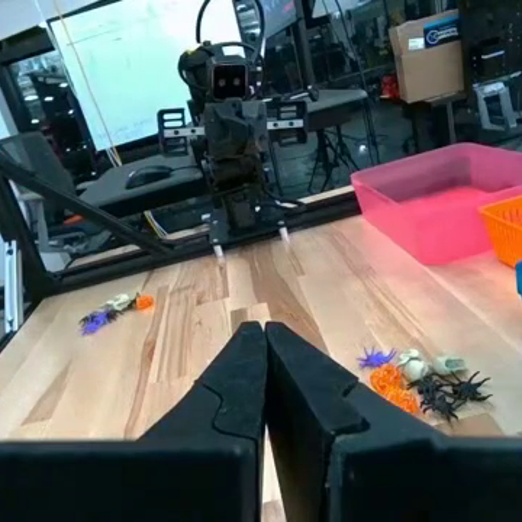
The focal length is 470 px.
**If the purple spider near 374,357 is to end up where the black spider near 464,392 is now, must it go right or left in the camera view?**
Right.

**Would panning the wrist camera slightly right bring the black spider near 464,392 nearer the image centre?**
Yes.

**If you pull the purple spider near 374,357 toward the centre of the photo, on which side of it are you, left or right?**
Left.

